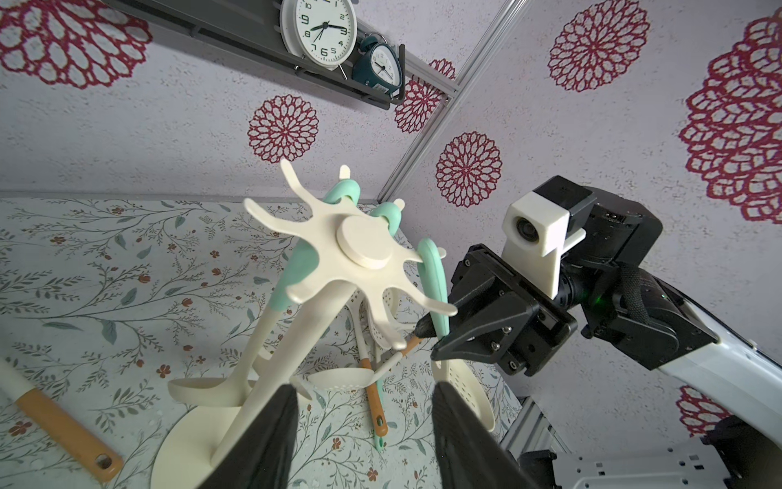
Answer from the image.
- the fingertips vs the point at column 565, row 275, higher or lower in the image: lower
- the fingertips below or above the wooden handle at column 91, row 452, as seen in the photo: above
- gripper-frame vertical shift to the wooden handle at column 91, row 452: down: 9.2 inches
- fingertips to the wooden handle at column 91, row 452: 15.6 inches
